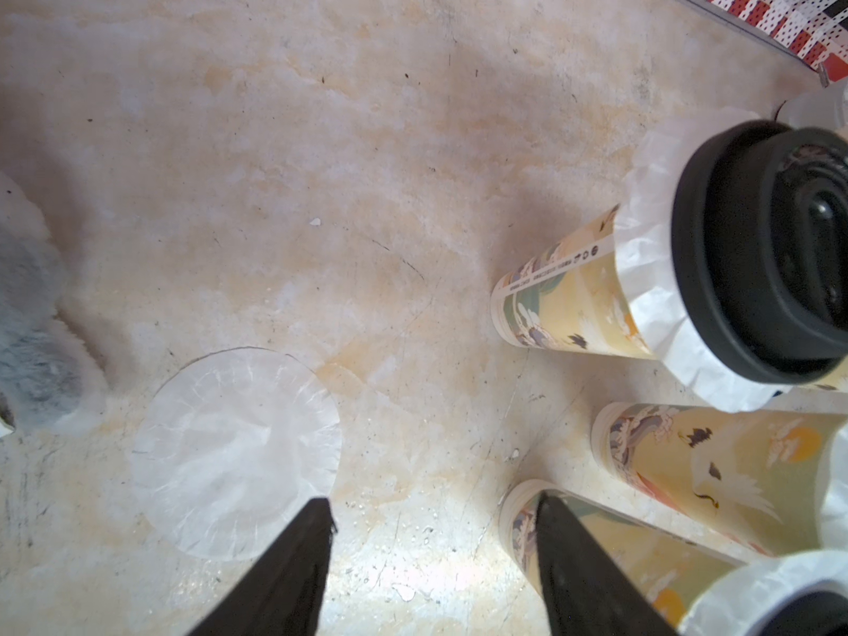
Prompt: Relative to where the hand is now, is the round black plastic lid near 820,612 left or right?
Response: right

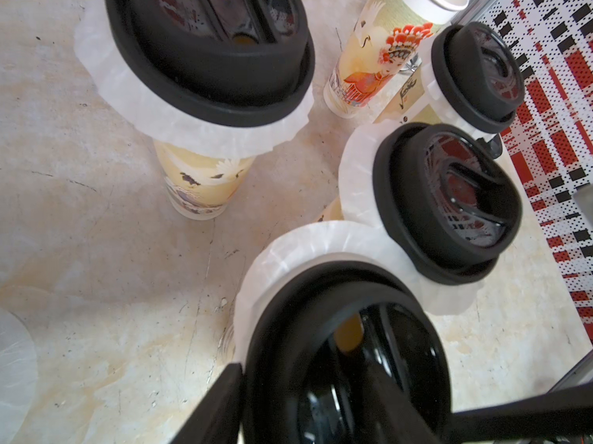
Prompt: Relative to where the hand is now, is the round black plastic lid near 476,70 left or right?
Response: right

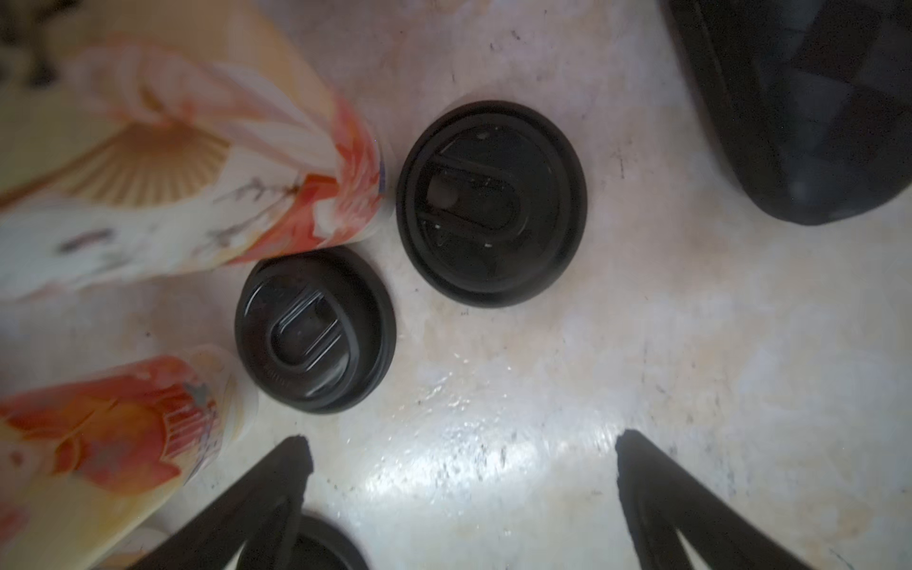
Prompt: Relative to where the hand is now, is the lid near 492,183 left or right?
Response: right

